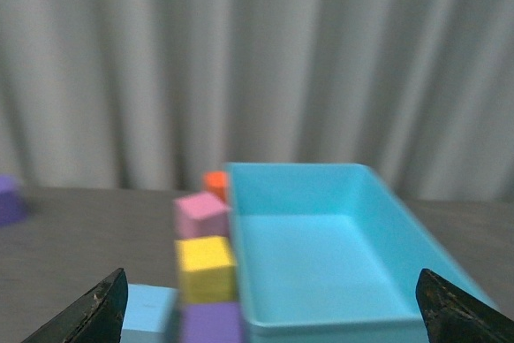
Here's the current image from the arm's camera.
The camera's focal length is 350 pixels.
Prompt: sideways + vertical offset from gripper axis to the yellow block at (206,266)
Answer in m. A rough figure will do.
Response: 0.05m left, 0.21m down

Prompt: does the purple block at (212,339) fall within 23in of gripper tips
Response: yes

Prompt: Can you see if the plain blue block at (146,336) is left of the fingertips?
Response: yes

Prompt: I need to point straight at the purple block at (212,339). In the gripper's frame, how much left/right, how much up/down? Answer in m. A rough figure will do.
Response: 0.03m left, 0.22m down

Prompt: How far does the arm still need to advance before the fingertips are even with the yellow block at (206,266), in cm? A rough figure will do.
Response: ~25cm

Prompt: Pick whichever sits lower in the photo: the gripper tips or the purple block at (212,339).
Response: the purple block at (212,339)

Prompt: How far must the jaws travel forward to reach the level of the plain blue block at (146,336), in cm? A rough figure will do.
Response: ~16cm

